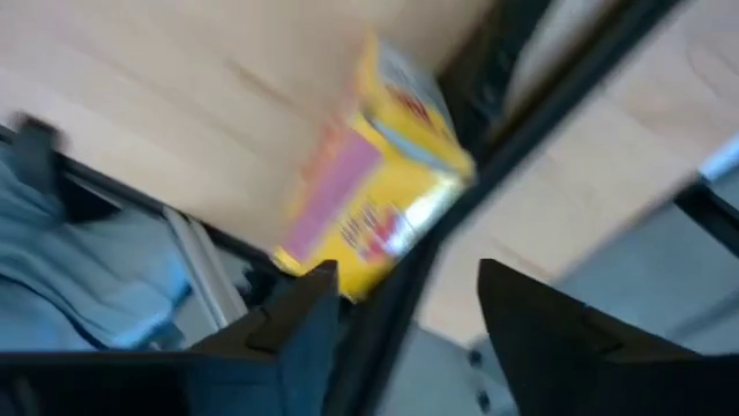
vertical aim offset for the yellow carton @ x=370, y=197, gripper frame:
Up: 1.6 centimeters
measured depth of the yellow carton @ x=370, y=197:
12.3 centimeters
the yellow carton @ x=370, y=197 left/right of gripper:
Left
